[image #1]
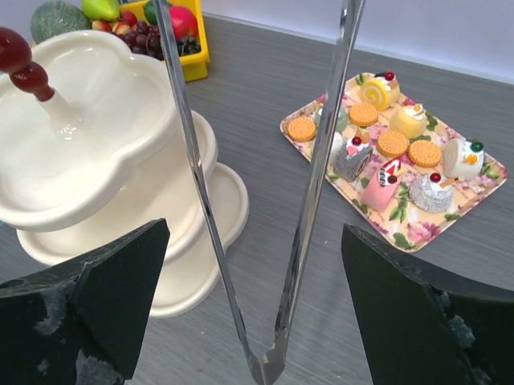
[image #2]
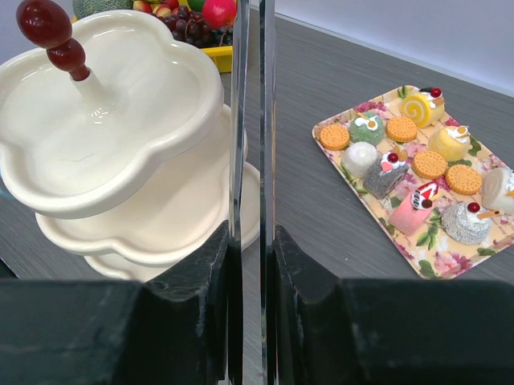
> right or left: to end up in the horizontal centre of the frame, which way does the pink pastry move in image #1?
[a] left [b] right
[a]
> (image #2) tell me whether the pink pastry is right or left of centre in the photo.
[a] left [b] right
[b]
